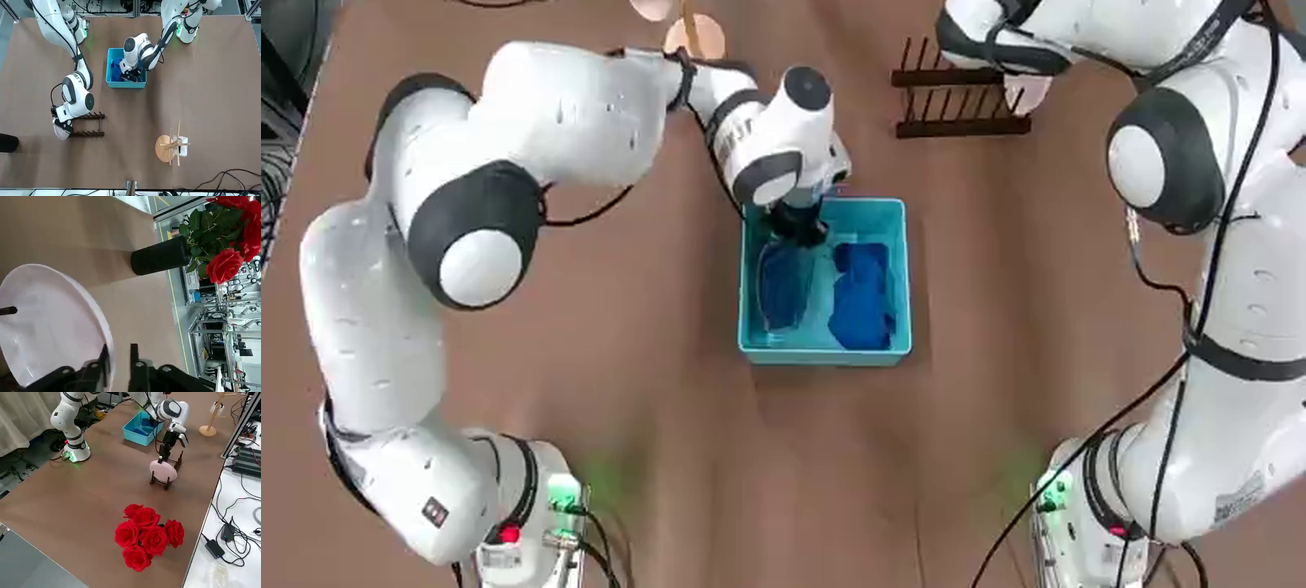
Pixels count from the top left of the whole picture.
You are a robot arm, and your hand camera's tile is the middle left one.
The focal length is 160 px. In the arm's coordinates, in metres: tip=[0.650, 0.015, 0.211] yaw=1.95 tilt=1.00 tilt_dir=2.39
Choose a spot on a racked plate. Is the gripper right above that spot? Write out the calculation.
Racked plate: pixel (52, 318)
Going straight down, the gripper lands at: (29, 343)
Offset right in the picture ≈ -0.039 m (measured in the arm's xy plane; from this camera angle, the point appears right of the landing spot)
Offset up in the picture ≈ 0.032 m
Picture right, in the arm's axes = (cos(yaw), sin(yaw)) = (cos(1.95), sin(1.95)) = (-0.370, 0.929)
Picture up, in the arm's axes = (-sin(yaw), cos(yaw)) = (-0.929, -0.370)
Move = offset right × picture right + offset up × picture up = -0.039 × (-0.370, 0.929) + 0.032 × (-0.929, -0.370) = (-0.015, -0.048) m
Target = tip + move = (0.650, 0.015) + (-0.015, -0.048) = (0.635, -0.033) m
Distance to move = √((-0.015)² + (-0.048)²) = 0.050 m
Lined up (within 0.02 m)? 0.050 ≥ 0.02, so no
